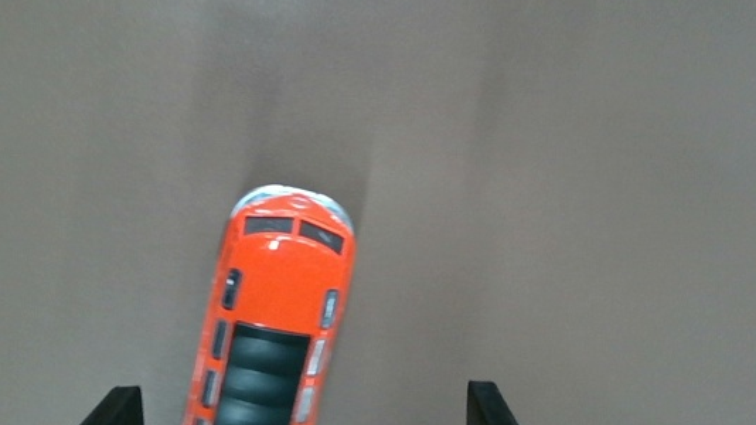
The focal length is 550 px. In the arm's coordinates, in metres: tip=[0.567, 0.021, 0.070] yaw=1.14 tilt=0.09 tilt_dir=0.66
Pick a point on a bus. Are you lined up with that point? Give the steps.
Bus: at (268, 354)
Going straight down, the gripper lands at: (307, 357)
Gap right in the picture ≈ -0.013 m
Gap up in the picture ≈ 0.003 m
Picture right, in the arm's axes = (cos(yaw), sin(yaw)) = (cos(1.14), sin(1.14)) = (0.418, 0.909)
Picture up, in the arm's axes = (-sin(yaw), cos(yaw)) = (-0.909, 0.418)
Move = gap right × picture right + gap up × picture up = -0.013 × (0.418, 0.909) + 0.003 × (-0.909, 0.418) = (-0.008, -0.011) m
New position = tip + move = (0.567, 0.021) + (-0.008, -0.011) = (0.559, 0.010) m
Length of the move = √((-0.008)² + (-0.011)²) = 0.014 m
Lined up (within 0.02 m)? 0.014 < 0.02, so yes
